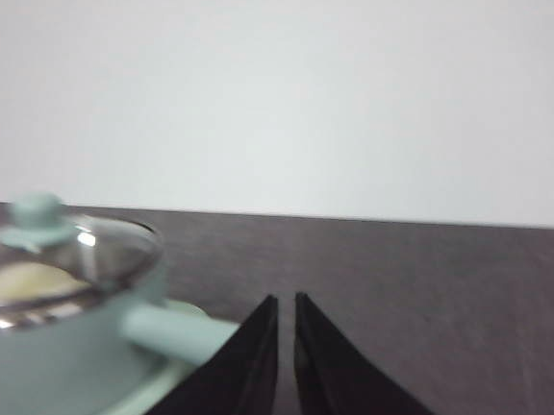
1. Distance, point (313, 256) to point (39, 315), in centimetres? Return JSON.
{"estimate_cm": 42.0}
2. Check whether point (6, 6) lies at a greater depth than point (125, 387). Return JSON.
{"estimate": true}
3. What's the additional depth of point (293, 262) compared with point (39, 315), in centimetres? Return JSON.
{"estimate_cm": 35.9}
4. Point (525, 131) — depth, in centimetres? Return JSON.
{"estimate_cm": 65.4}
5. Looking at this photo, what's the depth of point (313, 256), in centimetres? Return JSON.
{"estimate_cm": 62.3}
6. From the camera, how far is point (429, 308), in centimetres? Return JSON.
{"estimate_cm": 49.3}
